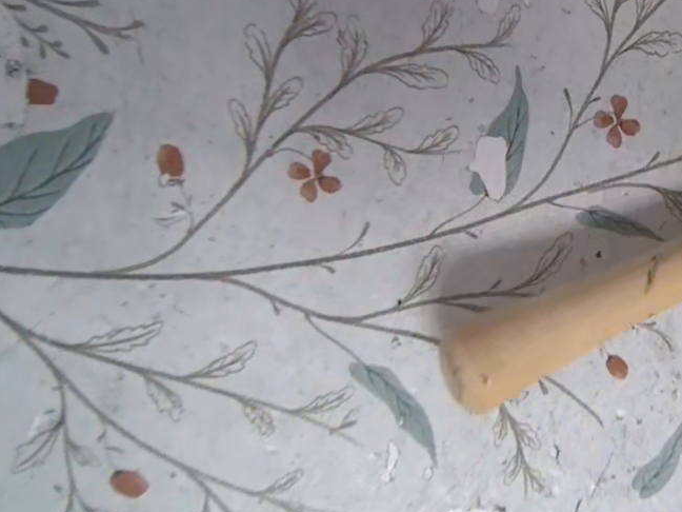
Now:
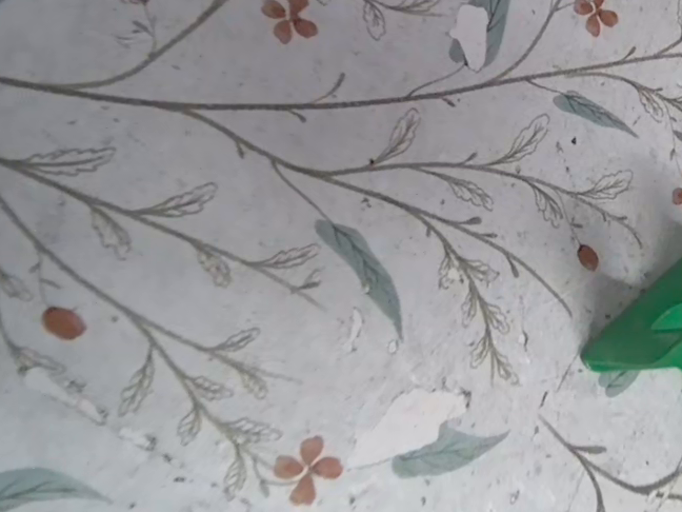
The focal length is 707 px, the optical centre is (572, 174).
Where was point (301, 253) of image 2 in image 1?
[337, 396]
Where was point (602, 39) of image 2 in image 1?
[624, 149]
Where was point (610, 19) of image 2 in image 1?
[632, 128]
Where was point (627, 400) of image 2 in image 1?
[662, 500]
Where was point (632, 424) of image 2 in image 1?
out of view
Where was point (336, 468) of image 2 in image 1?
out of view
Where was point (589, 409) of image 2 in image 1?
out of view
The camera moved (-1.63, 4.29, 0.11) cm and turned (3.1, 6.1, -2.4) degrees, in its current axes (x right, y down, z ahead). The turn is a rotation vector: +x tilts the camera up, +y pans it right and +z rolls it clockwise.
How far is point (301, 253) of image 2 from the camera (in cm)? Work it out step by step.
In image 1: (337, 396)
Lens distortion: small, but non-square pixels can throw off triangulation
Depth by eye ~ 17.2 cm
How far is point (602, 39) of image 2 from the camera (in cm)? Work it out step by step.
In image 1: (624, 149)
Lens distortion: small, but non-square pixels can throw off triangulation
Depth by eye ~ 21.1 cm
